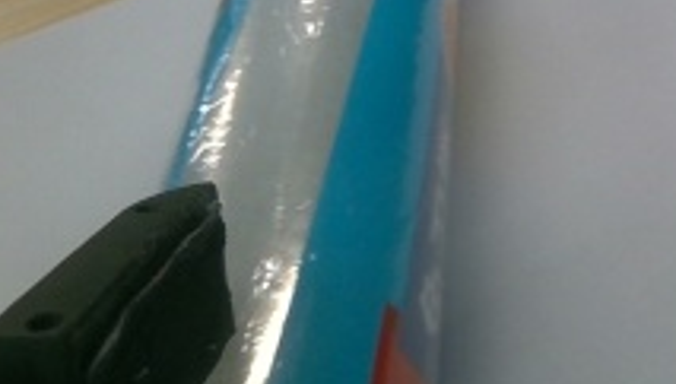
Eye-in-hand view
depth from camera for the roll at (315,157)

I'd estimate 12.1 cm.

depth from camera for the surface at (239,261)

I'd estimate 10.5 cm.

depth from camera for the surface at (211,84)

I'd estimate 14.0 cm.

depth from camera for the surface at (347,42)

I'd estimate 14.5 cm.

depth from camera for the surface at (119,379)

I'd estimate 7.2 cm.

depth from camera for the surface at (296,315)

I'd estimate 9.9 cm.

